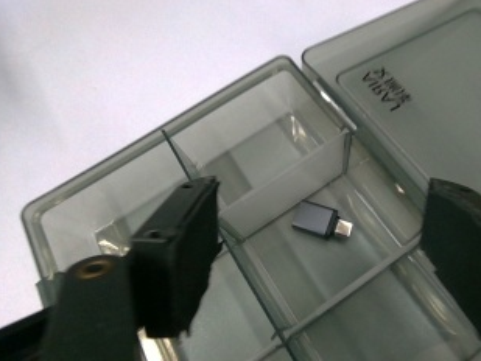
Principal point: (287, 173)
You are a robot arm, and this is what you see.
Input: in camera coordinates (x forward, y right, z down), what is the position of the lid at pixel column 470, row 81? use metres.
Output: (0.180, 0.098, -0.049)
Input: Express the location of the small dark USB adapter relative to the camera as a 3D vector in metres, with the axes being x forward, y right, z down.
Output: (0.157, 0.014, 0.021)
